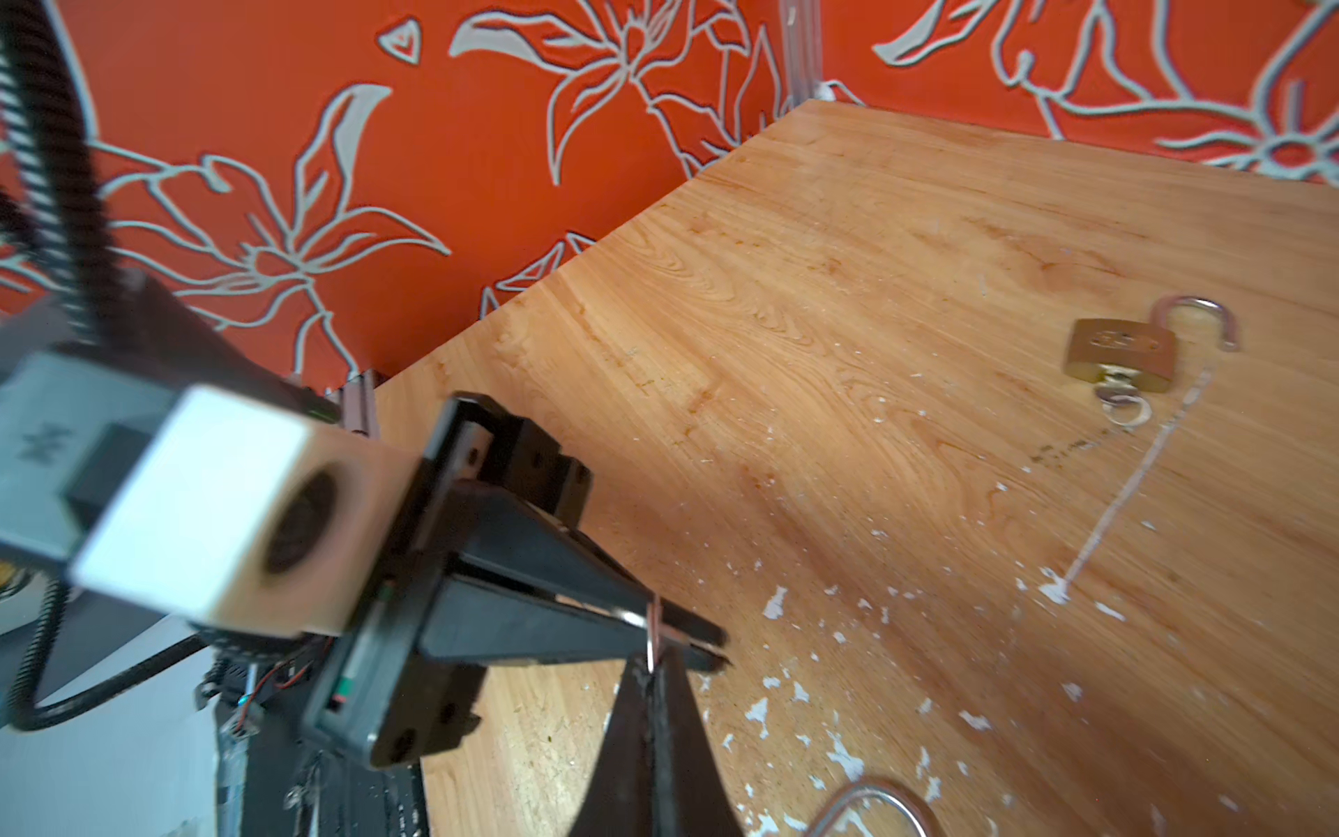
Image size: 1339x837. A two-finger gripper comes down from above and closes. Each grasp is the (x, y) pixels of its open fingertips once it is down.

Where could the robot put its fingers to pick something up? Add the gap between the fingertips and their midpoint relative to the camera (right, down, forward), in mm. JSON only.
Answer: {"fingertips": [[1045, 349], [1194, 372]], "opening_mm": 71, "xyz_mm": [294, -26, 299]}

